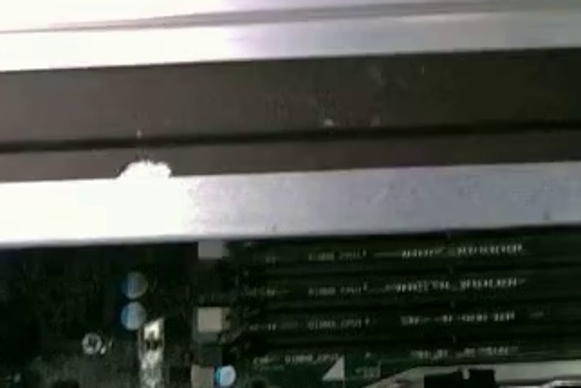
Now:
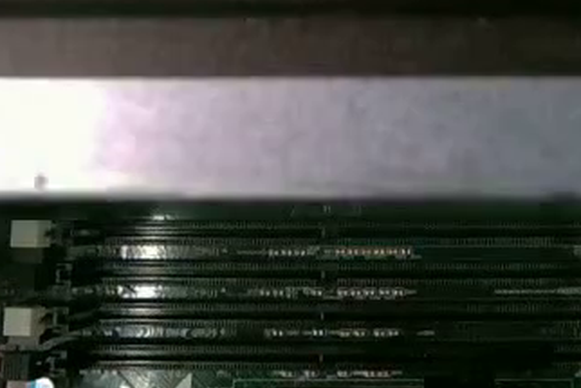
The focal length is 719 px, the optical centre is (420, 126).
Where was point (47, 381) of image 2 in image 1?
[231, 368]
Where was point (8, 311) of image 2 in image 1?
[200, 310]
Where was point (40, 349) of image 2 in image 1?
[226, 341]
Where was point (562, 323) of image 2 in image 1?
out of view
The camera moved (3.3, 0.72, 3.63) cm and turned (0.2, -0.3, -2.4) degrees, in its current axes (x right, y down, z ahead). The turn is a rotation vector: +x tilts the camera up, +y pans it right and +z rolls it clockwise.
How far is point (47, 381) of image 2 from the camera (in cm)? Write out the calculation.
Same point in image 1: (231, 368)
Lens distortion: small
Without the rotation = (231, 368) rotated by (-0.2, 0.3, 2.4) degrees = (225, 362)
Shift in x = 225 - 47 = 178 px
Pixels from centre = 225 - 420 = -195 px
Depth = (focal length × move right - pixels from centre × move ahead) / shift = (719 × 3.3 - (-195) × 3.63) / 178 = (2372.7 - (-707.85)) / 178 = 3080.55 / 178 = 17.3 cm
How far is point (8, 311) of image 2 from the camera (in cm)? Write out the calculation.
Same point in image 1: (200, 310)
Lens distortion: too large to triangulate
Estimated depth ≈ 16.4 cm
